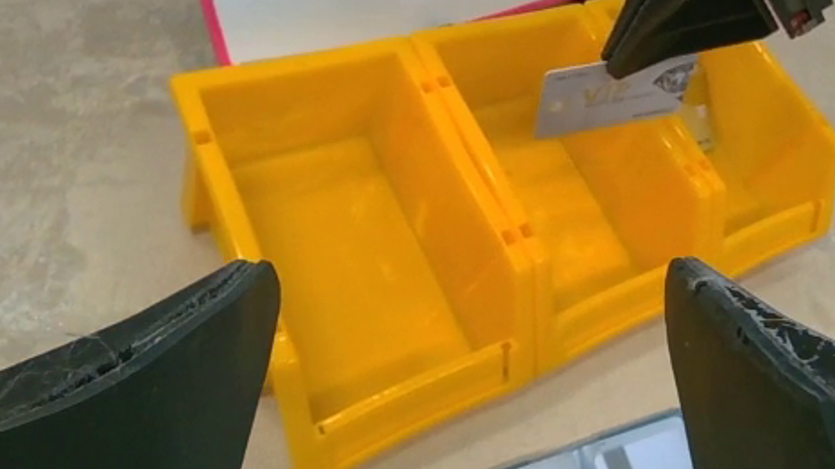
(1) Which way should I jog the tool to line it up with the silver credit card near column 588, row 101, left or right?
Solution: right
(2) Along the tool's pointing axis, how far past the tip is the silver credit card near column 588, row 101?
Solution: 0.203 m
